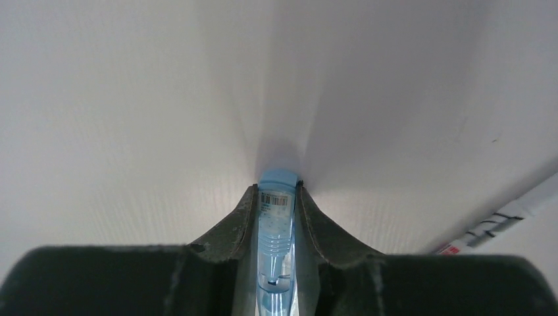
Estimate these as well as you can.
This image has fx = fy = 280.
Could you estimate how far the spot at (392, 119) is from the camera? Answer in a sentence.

That's 123 mm.

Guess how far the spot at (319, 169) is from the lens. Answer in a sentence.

Its depth is about 142 mm.

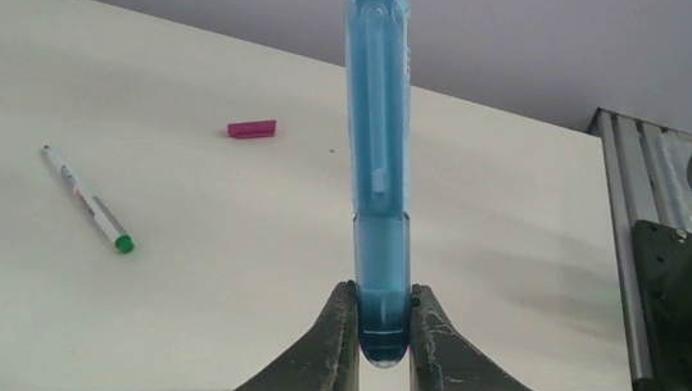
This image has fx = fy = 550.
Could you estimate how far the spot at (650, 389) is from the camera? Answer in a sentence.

That's 316 mm.

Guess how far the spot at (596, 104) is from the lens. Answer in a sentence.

Its depth is about 617 mm.

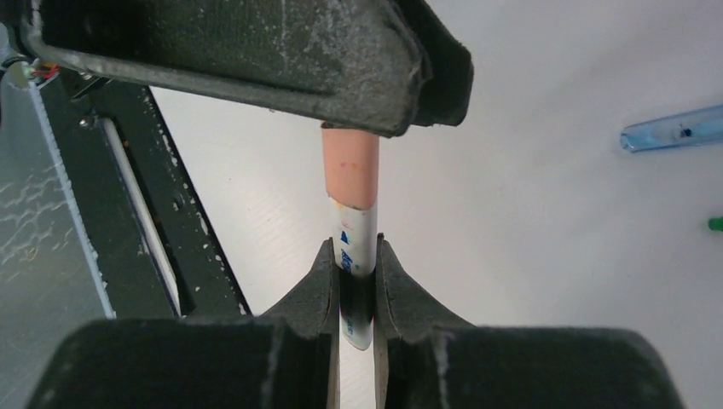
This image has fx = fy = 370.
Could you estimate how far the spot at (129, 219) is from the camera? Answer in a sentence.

That's 356 mm.

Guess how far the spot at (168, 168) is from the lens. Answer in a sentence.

Its depth is about 361 mm.

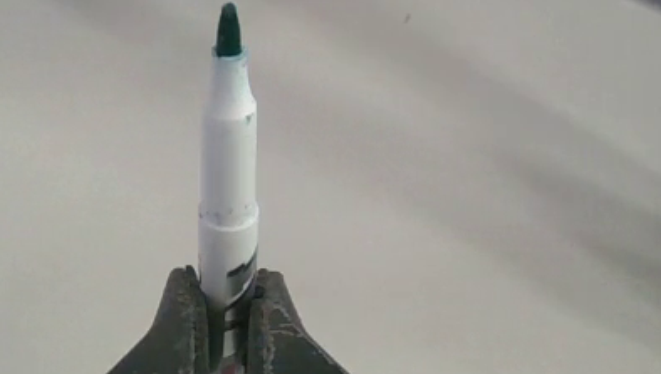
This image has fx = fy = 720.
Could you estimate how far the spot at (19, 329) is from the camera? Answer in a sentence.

That's 303 mm.

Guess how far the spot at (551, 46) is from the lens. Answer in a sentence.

Its depth is about 534 mm.

